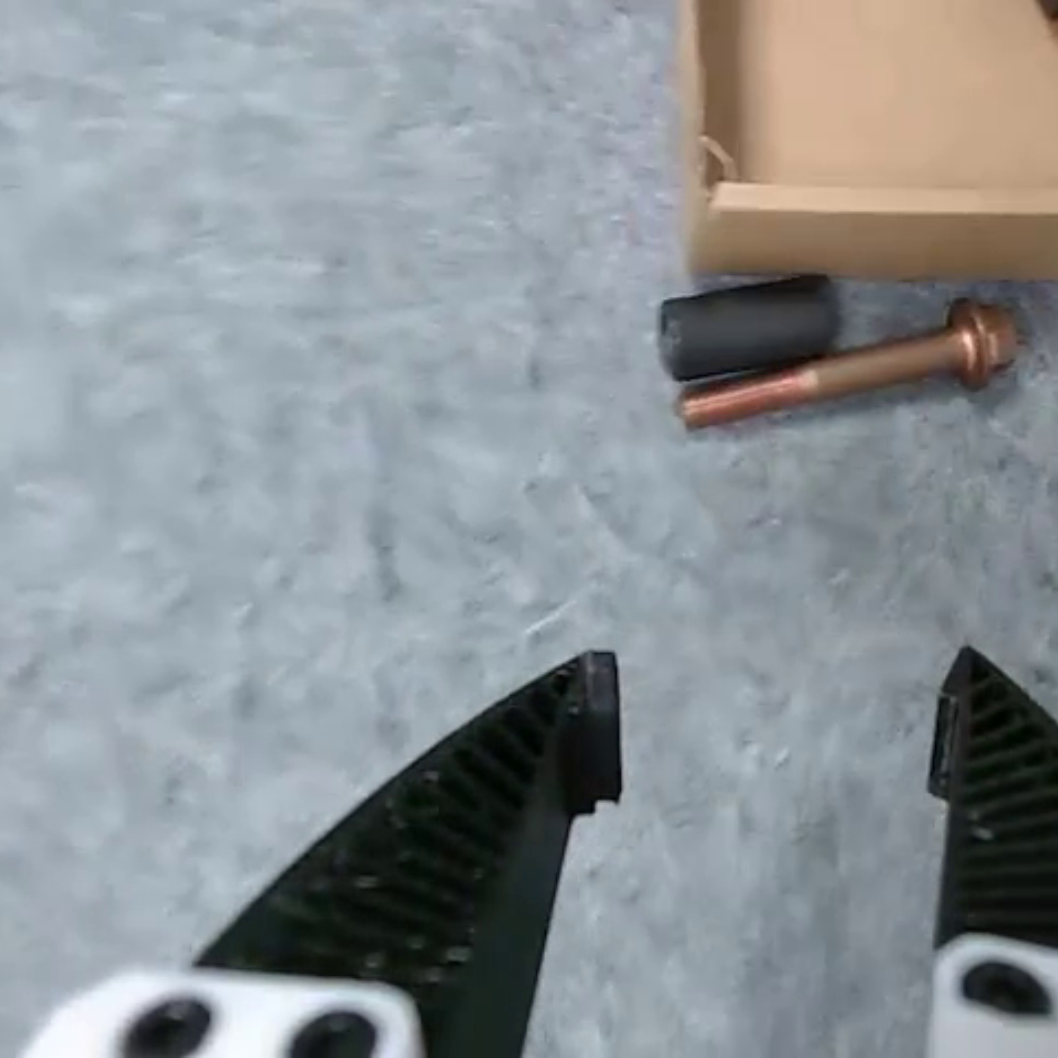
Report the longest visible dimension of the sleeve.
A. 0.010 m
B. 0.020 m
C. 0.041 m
C.
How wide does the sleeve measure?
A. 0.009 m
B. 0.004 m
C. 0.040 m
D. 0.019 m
D.
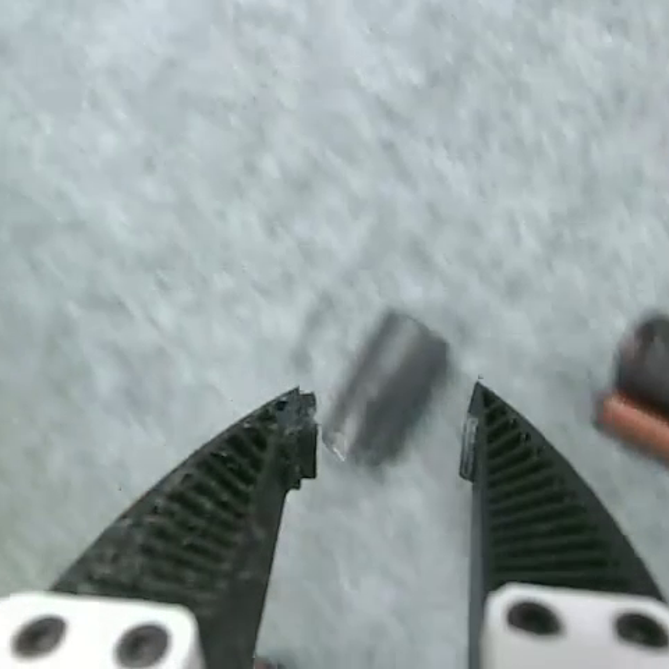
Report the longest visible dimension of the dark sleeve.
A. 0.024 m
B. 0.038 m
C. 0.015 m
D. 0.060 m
B.
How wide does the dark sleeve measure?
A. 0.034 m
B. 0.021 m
B.
